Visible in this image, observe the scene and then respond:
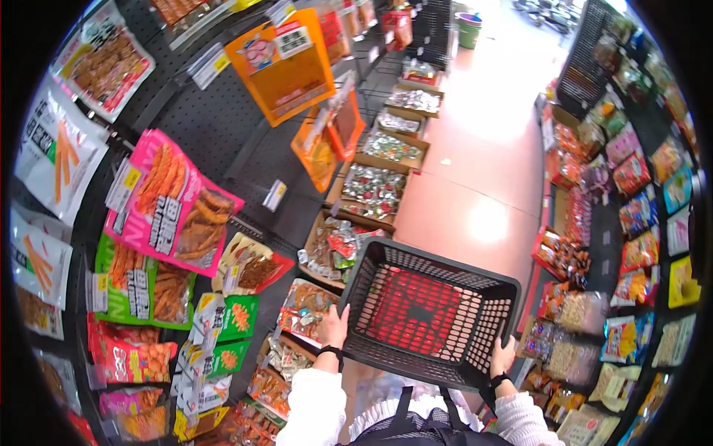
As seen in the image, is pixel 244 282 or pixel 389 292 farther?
pixel 389 292

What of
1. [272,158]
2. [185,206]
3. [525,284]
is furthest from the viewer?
[525,284]

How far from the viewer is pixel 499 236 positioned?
4.129 ft

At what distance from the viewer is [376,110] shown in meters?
1.330

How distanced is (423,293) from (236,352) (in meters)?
0.668

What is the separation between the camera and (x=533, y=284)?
975mm

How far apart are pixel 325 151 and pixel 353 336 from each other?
25.20 inches

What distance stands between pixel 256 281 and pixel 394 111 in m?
1.323

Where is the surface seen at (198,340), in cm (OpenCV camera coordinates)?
(-39.1, 27.6, 40.4)

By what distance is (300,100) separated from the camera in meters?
0.497

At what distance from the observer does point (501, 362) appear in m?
0.431

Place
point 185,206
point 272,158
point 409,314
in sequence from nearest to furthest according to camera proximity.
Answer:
point 185,206
point 272,158
point 409,314

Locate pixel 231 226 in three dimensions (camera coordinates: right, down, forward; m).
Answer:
(-0.403, -0.002, 0.645)

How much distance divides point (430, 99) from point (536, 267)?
1294mm

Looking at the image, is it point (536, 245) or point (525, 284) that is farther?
point (525, 284)

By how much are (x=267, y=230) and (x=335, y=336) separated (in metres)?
0.461

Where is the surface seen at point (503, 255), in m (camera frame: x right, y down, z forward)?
(0.891, 0.171, 1.196)

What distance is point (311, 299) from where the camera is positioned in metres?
1.068

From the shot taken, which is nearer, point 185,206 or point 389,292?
point 185,206

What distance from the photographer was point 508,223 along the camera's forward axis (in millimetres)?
1271

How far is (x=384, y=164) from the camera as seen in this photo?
1245 mm

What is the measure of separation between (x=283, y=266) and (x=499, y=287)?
0.769 m

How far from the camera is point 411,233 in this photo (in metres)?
1.502
